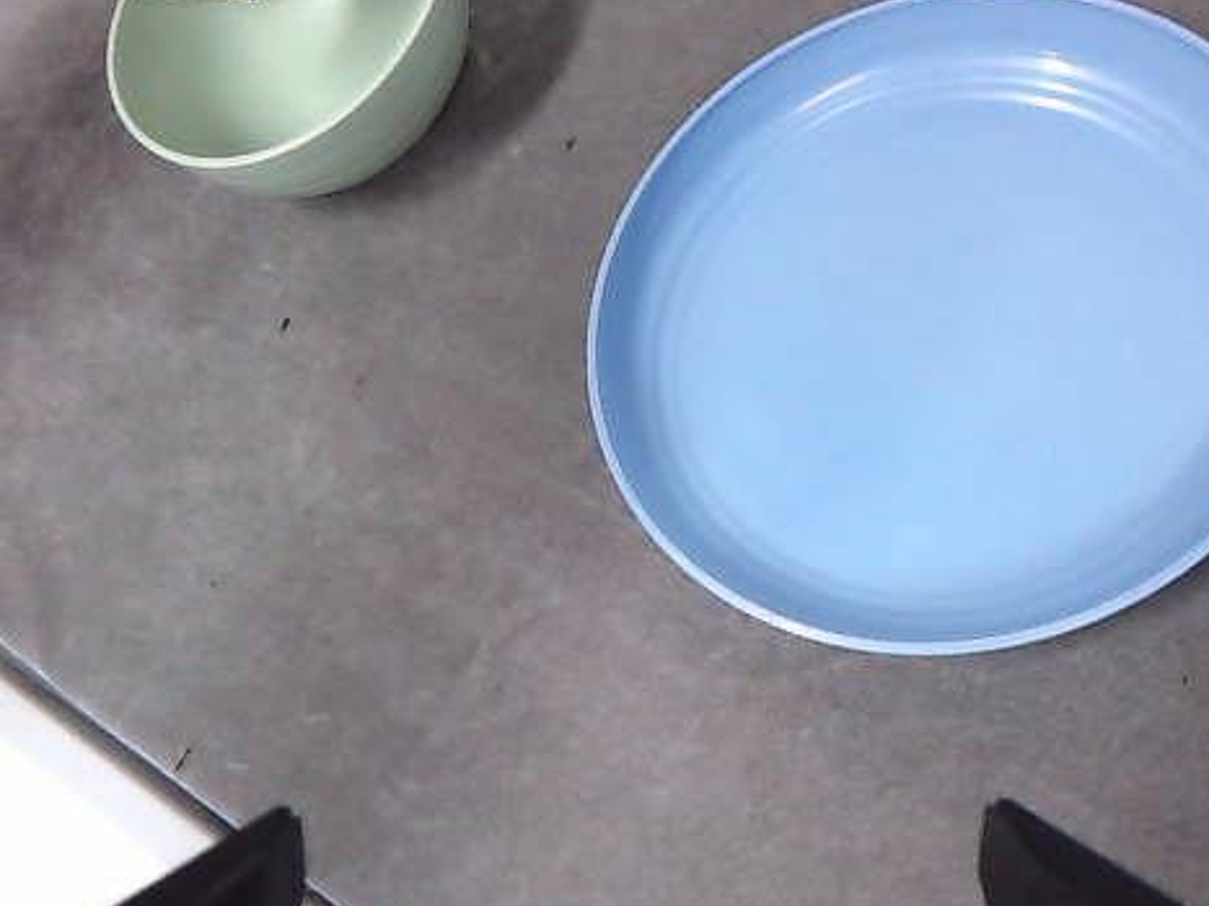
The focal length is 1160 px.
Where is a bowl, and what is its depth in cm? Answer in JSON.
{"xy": [296, 89], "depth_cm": 45.7}
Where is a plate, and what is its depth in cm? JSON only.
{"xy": [964, 332], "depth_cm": 33.6}
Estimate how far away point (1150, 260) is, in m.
0.324
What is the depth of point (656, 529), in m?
0.329
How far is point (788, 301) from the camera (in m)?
0.356
